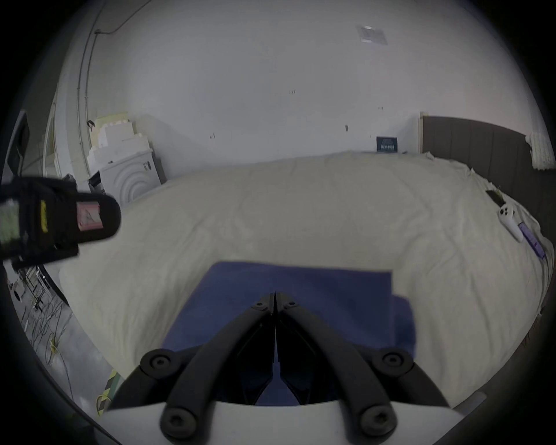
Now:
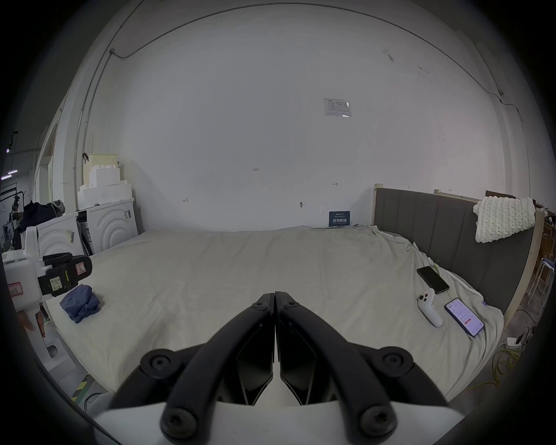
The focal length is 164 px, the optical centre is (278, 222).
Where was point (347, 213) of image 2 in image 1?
[395, 139]
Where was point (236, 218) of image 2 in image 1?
[274, 146]
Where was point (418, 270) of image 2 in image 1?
[486, 192]
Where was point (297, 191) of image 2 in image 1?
[341, 114]
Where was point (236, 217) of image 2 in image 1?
[274, 145]
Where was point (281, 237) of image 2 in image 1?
[335, 158]
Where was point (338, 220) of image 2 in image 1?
[386, 146]
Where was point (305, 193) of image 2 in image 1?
[350, 116]
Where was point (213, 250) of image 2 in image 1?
[260, 172]
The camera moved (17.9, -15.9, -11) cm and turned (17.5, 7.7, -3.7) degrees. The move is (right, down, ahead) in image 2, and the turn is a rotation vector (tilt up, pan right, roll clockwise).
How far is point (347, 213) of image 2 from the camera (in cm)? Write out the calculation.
Same point in image 1: (395, 139)
Lens distortion: too large to triangulate
Depth by eye ≈ 124.7 cm
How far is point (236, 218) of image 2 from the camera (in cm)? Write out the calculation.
Same point in image 1: (274, 146)
Lens distortion: too large to triangulate
Depth by eye ≈ 129.2 cm
